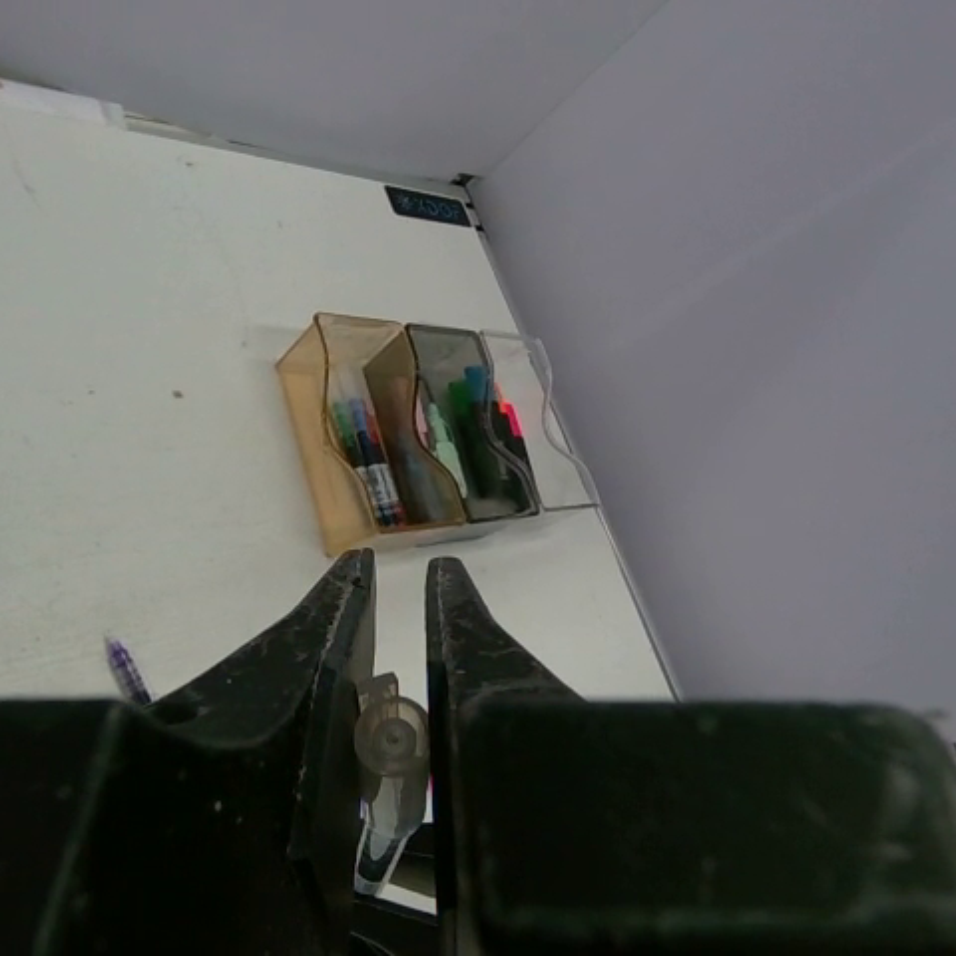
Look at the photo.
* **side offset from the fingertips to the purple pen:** 162 millimeters to the left.
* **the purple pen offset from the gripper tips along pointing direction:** 106 millimeters.
